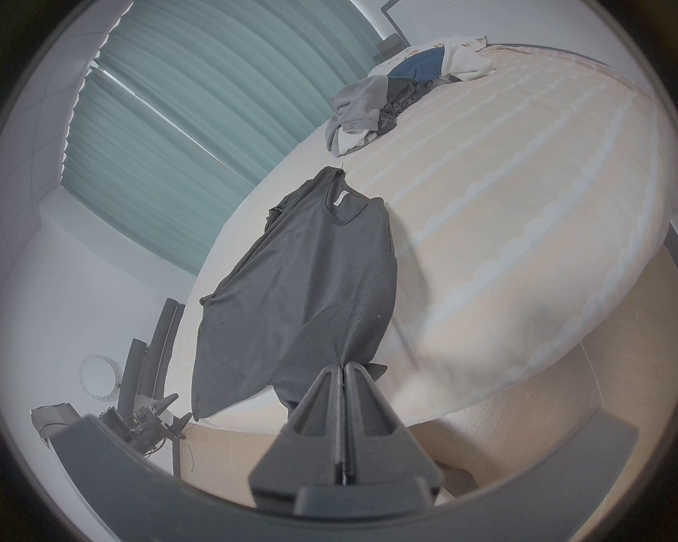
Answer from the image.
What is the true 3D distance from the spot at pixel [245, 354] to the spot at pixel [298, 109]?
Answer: About 1.70 metres.
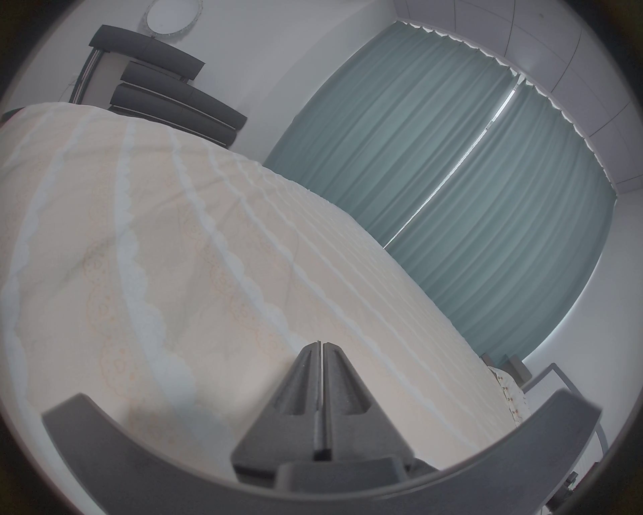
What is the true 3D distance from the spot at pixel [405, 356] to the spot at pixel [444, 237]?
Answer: About 1.32 metres.
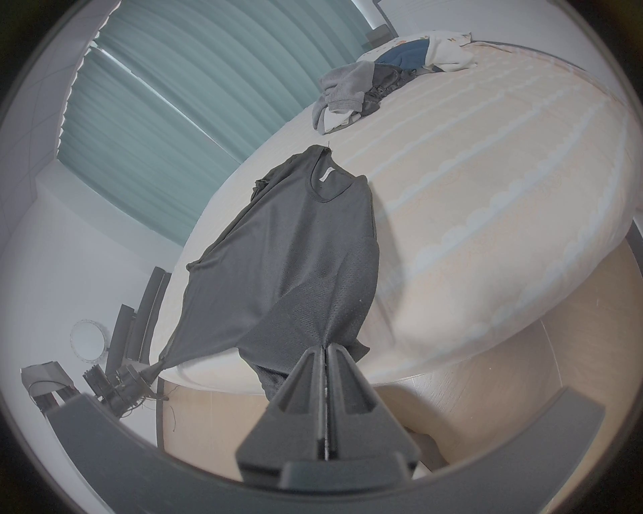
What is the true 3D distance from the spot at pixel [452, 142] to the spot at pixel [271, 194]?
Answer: About 0.35 metres.
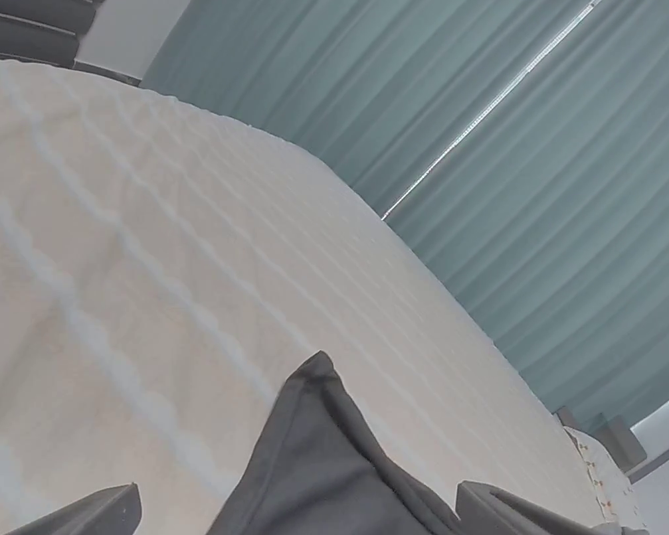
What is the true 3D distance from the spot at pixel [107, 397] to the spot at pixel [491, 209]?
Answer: About 1.61 metres.
